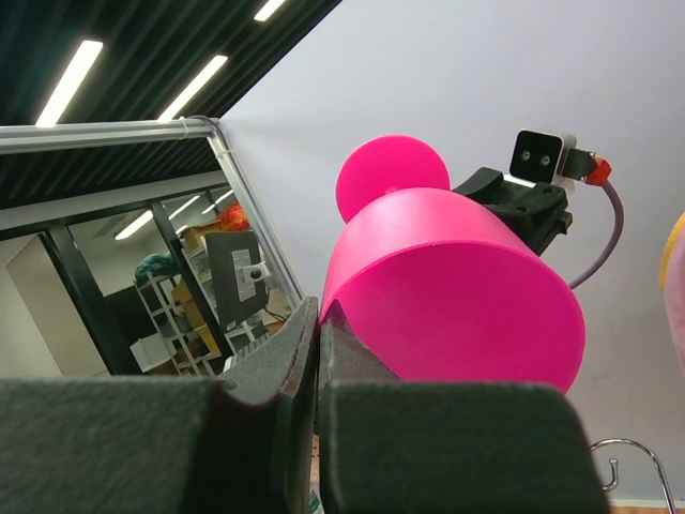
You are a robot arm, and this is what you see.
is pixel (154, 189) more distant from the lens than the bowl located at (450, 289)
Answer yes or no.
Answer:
yes
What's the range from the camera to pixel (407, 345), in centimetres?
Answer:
17.4 centimetres
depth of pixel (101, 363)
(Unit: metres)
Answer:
3.618 metres
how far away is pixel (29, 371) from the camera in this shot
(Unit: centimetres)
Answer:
382.7 centimetres
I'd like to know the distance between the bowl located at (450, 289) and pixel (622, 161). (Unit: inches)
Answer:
21.3 inches
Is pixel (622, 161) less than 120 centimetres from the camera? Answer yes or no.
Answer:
yes
